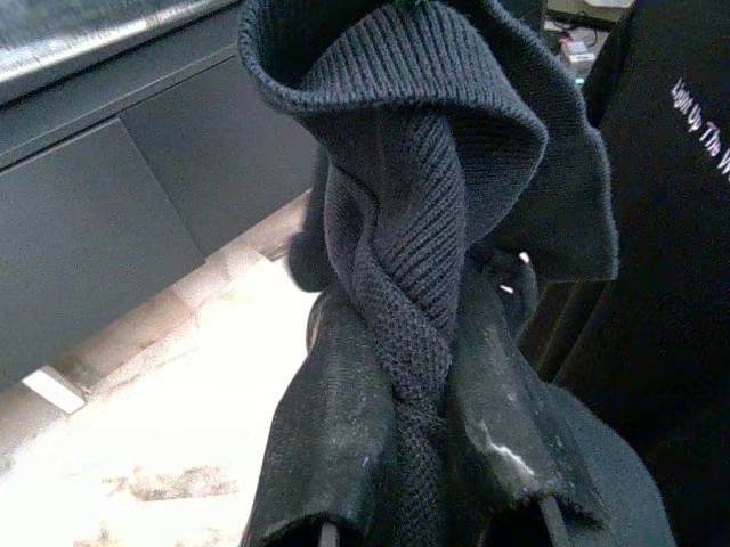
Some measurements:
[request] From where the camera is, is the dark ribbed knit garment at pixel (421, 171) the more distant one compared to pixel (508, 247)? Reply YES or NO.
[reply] NO.
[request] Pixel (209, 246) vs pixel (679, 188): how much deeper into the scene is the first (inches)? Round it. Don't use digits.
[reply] Twenty-one inches.
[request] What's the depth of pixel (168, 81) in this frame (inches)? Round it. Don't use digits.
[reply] Twenty-five inches.
